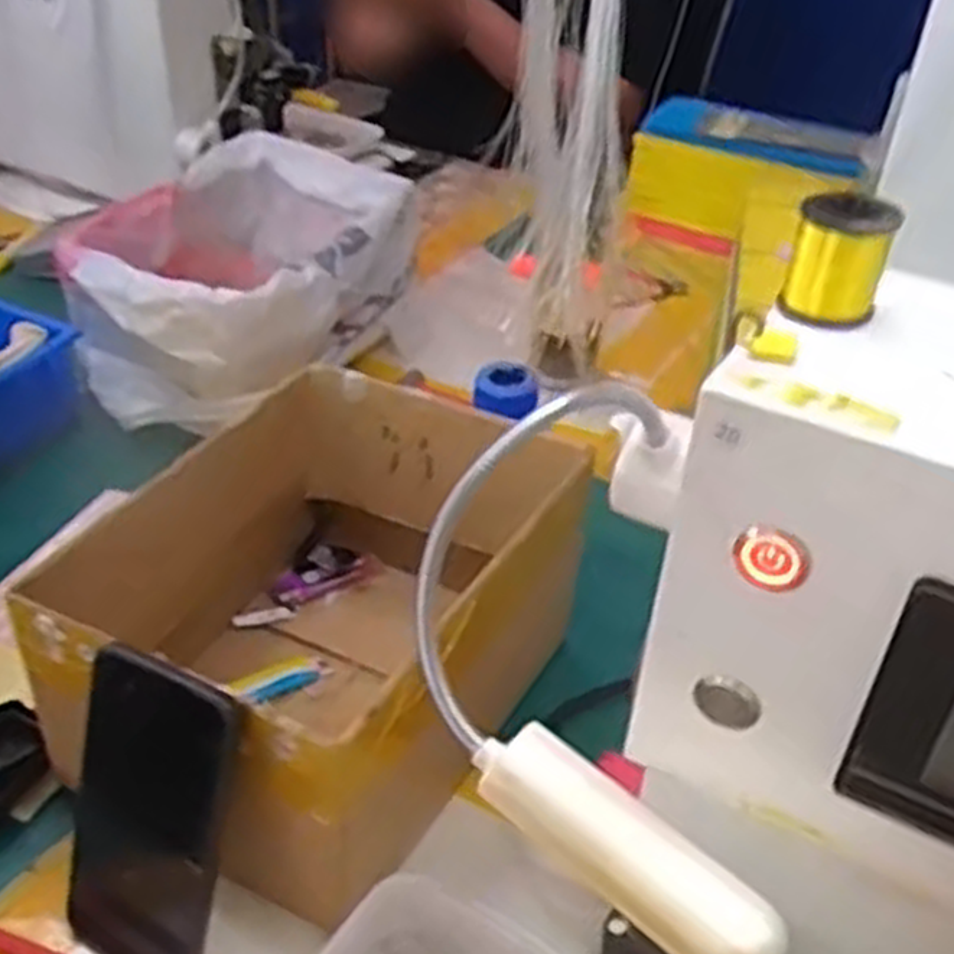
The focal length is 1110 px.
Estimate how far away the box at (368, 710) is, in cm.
60.8
